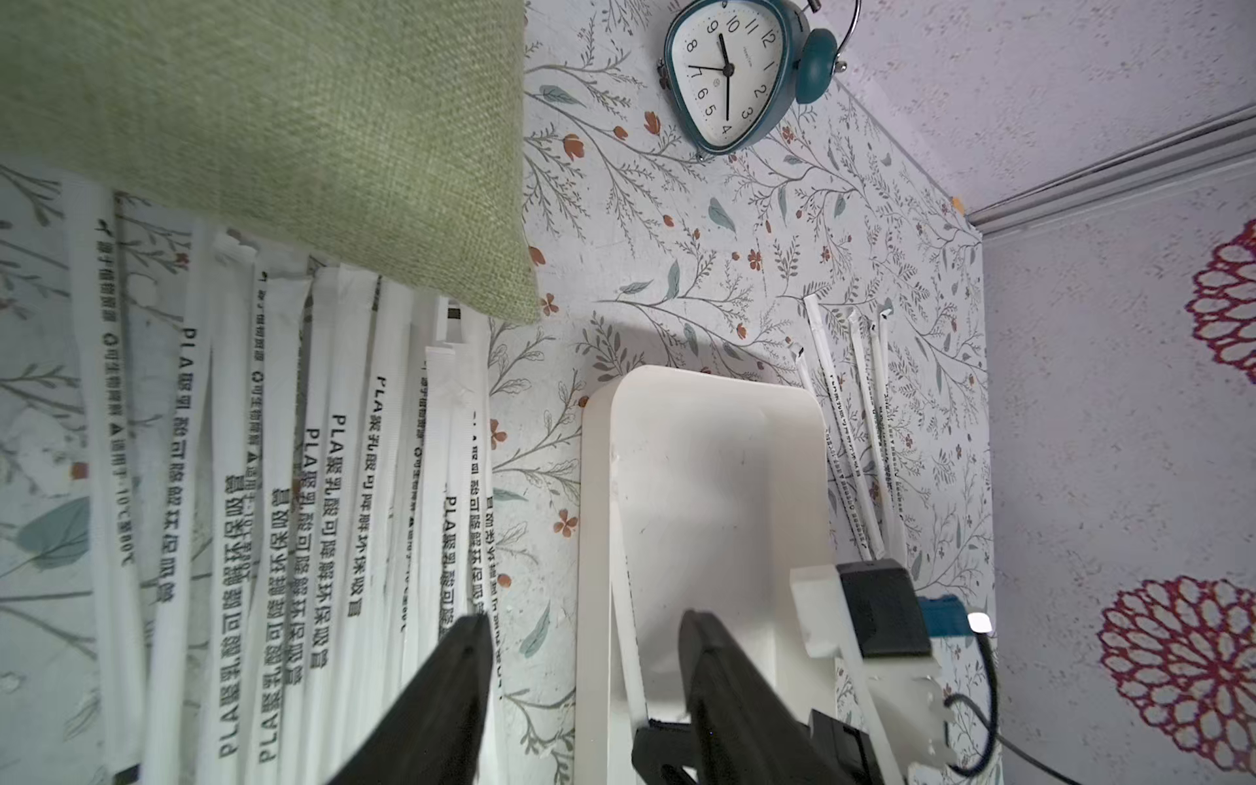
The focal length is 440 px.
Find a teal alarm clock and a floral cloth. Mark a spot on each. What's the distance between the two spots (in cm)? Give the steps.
Teal alarm clock: pixel (748, 61), depth ~ 27.4 cm
Floral cloth: pixel (682, 254), depth ~ 30.0 cm
Difference across the image ~ 11.3 cm
Depth difference = 30.0 - 27.4 = 2.6 cm
Distance = sqrt(difference across the image**2 + depth difference**2) = sqrt(11.3**2 + 2.6**2) = 11.6 cm
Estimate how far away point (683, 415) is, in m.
0.281
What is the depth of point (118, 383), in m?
0.152
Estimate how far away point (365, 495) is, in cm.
18.1
